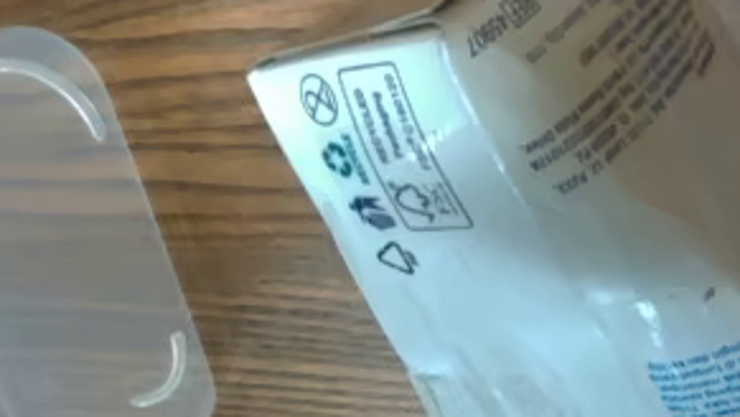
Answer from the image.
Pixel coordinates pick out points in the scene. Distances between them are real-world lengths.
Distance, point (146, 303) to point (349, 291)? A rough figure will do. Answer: Roughly 5 cm.
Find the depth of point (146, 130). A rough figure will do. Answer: 19 cm.
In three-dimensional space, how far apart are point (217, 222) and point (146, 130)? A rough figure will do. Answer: Roughly 3 cm.
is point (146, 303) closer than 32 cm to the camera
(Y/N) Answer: Y
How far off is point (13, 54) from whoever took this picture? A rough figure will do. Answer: It's roughly 17 cm from the lens.
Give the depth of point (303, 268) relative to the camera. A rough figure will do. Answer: Around 19 cm.
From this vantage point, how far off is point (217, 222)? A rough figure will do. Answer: About 19 cm from the camera.
